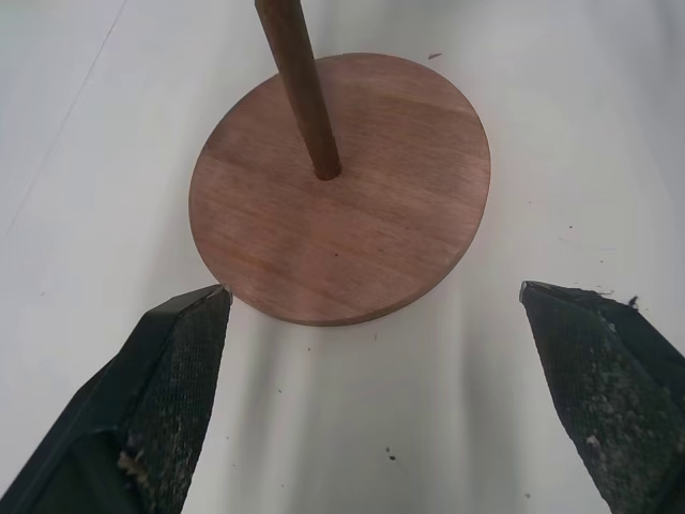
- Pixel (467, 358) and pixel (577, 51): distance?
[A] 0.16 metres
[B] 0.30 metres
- A
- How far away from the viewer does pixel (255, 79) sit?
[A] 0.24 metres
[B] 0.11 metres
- A
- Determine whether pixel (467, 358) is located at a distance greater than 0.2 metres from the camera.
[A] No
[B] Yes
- A
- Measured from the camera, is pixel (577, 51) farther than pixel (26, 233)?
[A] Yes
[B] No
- B
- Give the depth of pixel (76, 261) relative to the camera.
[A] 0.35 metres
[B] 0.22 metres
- B
